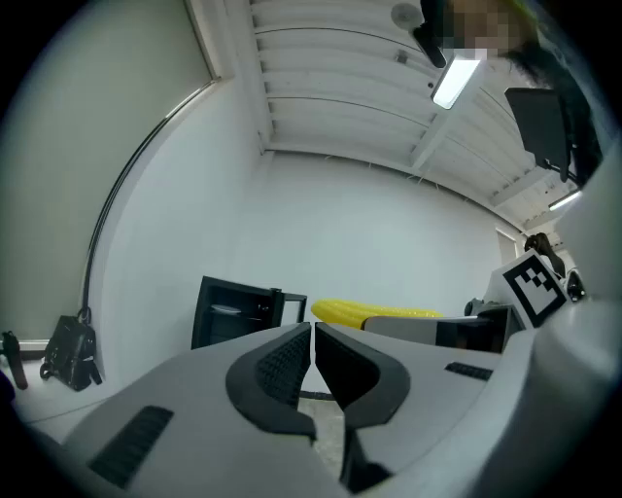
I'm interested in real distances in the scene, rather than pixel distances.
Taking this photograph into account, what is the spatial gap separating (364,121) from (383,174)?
0.709m

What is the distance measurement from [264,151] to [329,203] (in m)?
1.170

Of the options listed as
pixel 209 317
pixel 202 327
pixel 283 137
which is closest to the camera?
pixel 202 327

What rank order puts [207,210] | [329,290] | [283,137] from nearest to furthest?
[207,210], [329,290], [283,137]

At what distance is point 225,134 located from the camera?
95.6 centimetres

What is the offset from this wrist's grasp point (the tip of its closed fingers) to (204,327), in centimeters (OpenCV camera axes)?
(-54.7, 34.1, 48.3)

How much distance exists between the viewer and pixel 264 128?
140.8cm

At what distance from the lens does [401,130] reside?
4.183 feet

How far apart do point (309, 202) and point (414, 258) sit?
4.300ft

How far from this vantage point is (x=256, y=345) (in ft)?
0.227

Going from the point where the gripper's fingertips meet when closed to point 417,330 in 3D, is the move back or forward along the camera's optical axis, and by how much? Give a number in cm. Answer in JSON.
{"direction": "back", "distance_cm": 2.0}

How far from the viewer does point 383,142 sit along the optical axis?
58.66 inches

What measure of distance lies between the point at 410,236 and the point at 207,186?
2.029m

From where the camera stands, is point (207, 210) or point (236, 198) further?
point (236, 198)

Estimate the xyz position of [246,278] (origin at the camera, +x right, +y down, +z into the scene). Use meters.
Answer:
(-0.616, 0.278, 1.306)

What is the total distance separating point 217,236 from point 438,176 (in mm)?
2814

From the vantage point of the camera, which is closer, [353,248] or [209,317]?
[209,317]

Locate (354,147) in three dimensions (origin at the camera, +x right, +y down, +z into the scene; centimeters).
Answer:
(54.4, -130.1, 161.4)

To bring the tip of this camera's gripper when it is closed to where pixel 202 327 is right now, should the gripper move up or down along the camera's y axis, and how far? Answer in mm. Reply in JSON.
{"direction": "down", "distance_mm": 320}

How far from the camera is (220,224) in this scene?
117.5 centimetres

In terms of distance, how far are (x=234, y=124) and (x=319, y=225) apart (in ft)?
4.190

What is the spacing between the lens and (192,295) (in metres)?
0.906

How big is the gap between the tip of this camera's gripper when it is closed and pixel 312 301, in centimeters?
126.0

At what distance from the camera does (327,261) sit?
1.391m

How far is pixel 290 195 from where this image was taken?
1568mm

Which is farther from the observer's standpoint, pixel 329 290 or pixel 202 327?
pixel 329 290

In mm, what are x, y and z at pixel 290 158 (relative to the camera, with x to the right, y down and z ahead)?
(-280, -1195, 1731)
